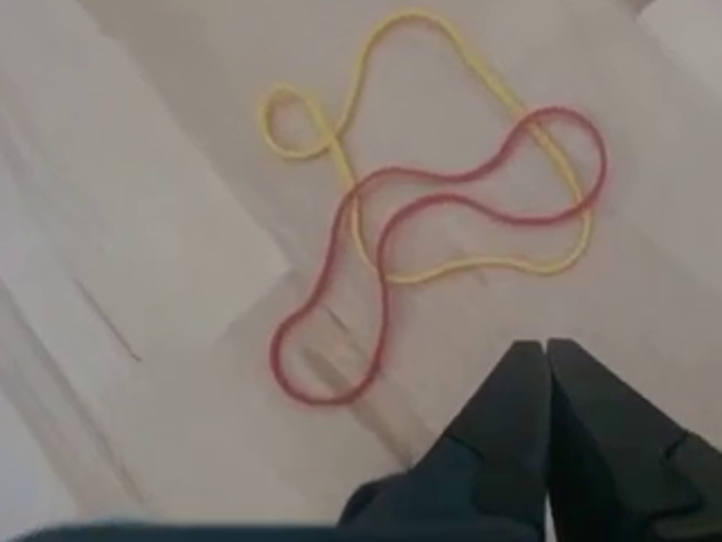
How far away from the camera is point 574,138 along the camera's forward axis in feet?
0.754

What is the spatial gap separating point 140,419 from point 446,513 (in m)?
0.237

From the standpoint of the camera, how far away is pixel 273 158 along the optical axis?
26.7 centimetres

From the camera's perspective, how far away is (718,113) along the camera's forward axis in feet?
0.703

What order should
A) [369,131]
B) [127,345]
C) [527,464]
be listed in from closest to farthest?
[527,464]
[369,131]
[127,345]

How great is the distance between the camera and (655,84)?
222mm

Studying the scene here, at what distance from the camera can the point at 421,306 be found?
0.244 meters

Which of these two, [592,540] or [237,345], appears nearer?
[592,540]

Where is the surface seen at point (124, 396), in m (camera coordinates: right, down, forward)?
(-0.083, 0.045, 0.280)

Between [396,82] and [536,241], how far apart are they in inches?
2.91

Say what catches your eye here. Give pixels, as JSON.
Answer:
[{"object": "yellow band", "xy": [412, 23]}, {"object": "red band", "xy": [597, 151]}]

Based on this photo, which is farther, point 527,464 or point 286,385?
point 286,385

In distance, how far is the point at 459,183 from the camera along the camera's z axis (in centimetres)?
24.2

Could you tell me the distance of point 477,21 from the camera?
244 millimetres

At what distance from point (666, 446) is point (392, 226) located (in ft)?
0.611

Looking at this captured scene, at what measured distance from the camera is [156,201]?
0.282m

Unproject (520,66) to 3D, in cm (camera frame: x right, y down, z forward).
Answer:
(5.3, -6.8, 23.8)

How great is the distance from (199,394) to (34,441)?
0.069m
